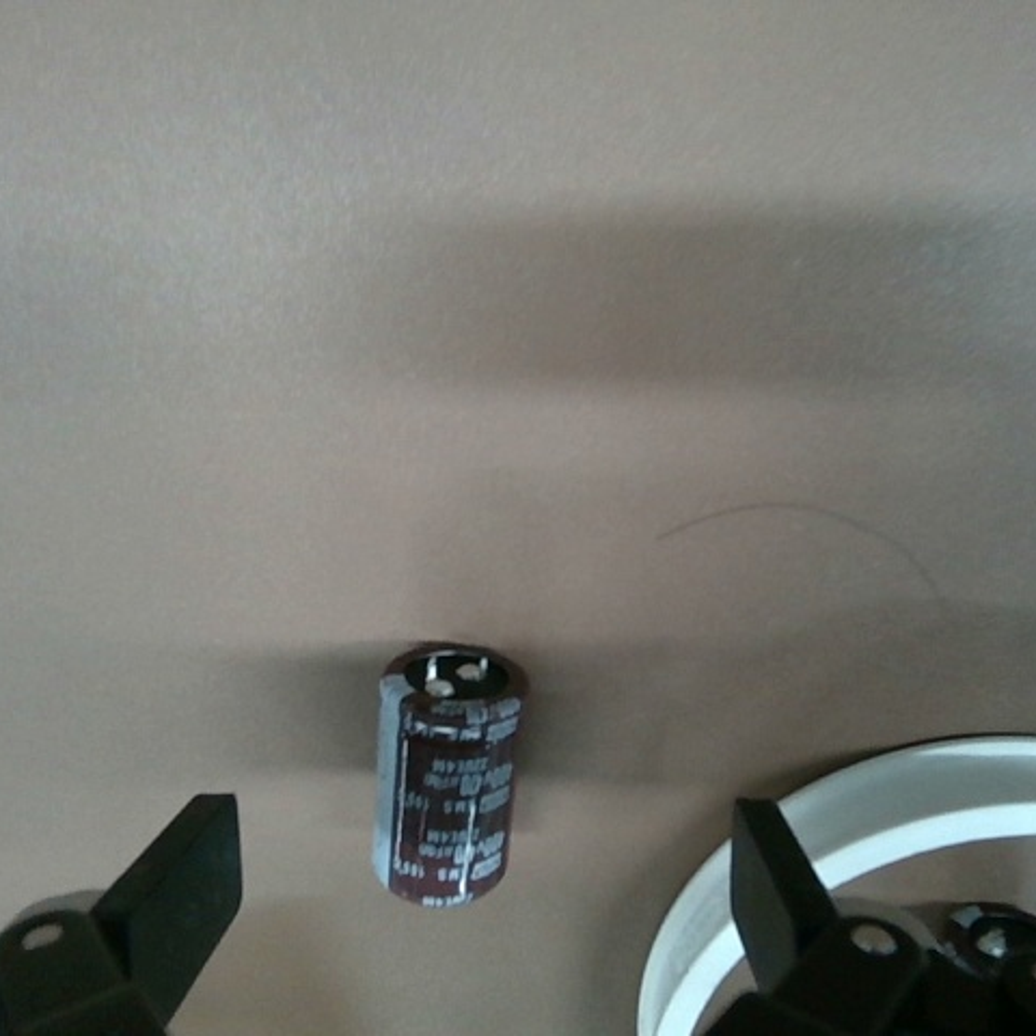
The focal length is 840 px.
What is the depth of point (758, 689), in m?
0.19
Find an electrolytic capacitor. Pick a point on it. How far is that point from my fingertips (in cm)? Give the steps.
Where the fingertips would meet: pixel (485, 843), depth ~ 16.4 cm
Electrolytic capacitor: pixel (450, 771), depth ~ 16.3 cm
Ahead = object depth - fingertip depth = 16.3 - 16.4 = -0.1 cm
Right of the fingertips ~ -0.7 cm
Down from the fingertips ~ -1.5 cm
Distance = sqrt(ahead**2 + right**2 + down**2) = sqrt((-0.1)**2 + (-0.7)**2 + (-1.5)**2) = 1.7 cm
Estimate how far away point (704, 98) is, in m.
0.15
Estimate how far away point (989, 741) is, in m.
0.18
